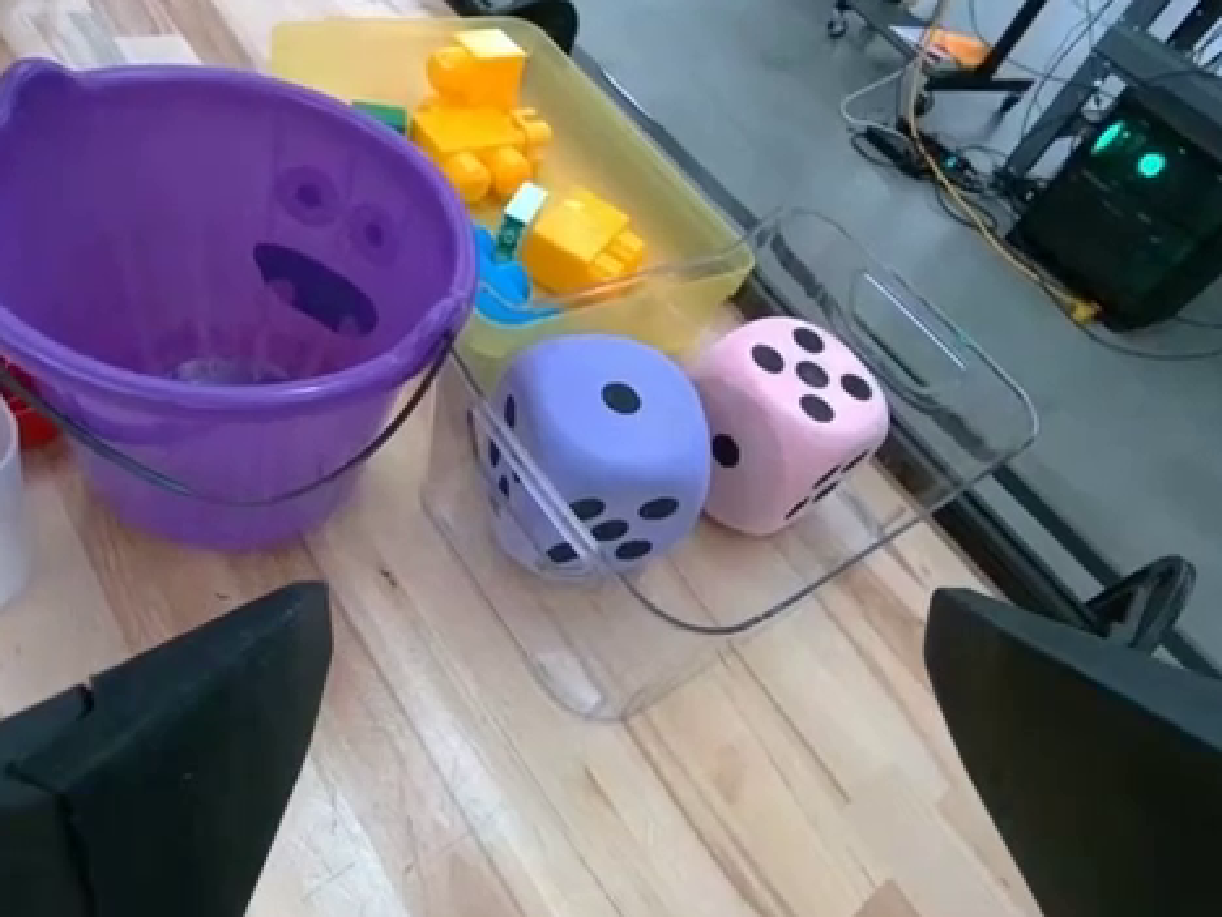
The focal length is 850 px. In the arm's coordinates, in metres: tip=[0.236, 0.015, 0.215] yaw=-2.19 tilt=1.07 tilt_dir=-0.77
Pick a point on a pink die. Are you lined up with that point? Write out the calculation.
Pink die: pixel (795, 416)
Where the gripper would land if lowered vertically: below the image
Offset right in the image: about 0.141 m
Offset up in the image: about 0.207 m
Image right, in the arm's axes = (cos(yaw), sin(yaw)) = (cos(-2.19), sin(-2.19)) = (-0.580, -0.814)
Image up, in the arm's axes = (-sin(yaw), cos(yaw)) = (0.814, -0.580)
Move = offset right * image right + offset up * image up = 0.141 * (-0.580, -0.814) + 0.207 * (0.814, -0.580) = (0.087, -0.235) m
New position = tip + move = (0.236, 0.015) + (0.087, -0.235) = (0.323, -0.220) m
Length of the move = sqrt(0.087^2 + (-0.235)^2) = 0.251 m
Lined up (within 0.02 m)? 0.251 >= 0.02, so no
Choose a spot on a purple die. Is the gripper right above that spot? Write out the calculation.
Purple die: pixel (594, 448)
Where the gripper would land if lowered vertically: below the image
Offset right in the image: about 0.044 m
Offset up in the image: about 0.163 m
Image right, in the arm's axes = (cos(yaw), sin(yaw)) = (cos(-2.19), sin(-2.19)) = (-0.580, -0.814)
Image up, in the arm's axes = (-sin(yaw), cos(yaw)) = (0.814, -0.580)
Move = offset right * image right + offset up * image up = 0.044 * (-0.580, -0.814) + 0.163 * (0.814, -0.580) = (0.107, -0.130) m
New position = tip + move = (0.236, 0.015) + (0.107, -0.130) = (0.343, -0.115) m
Length of the move = sqrt(0.107^2 + (-0.130)^2) = 0.168 m
Lined up (within 0.02 m)? 0.168 >= 0.02, so no
